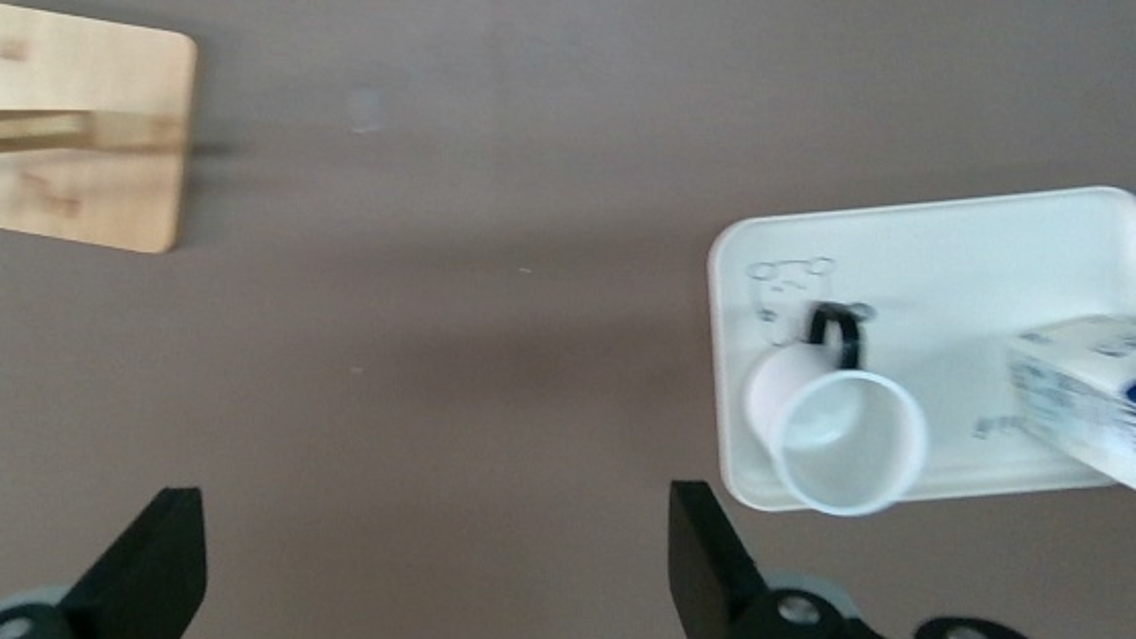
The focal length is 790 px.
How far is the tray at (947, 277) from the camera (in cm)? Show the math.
Physical span: about 22.2 cm
Edges: (917, 203), (941, 497)
Span in the image = sqrt((941 - 917)^2 + (497 - 203)^2) = 295 px
Distance = focal length * physical span / span in the image = 790 * 22.2 / 295 = 59.5 cm
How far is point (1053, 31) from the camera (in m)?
0.548
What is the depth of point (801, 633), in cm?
9.9
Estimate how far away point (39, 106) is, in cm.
56.1
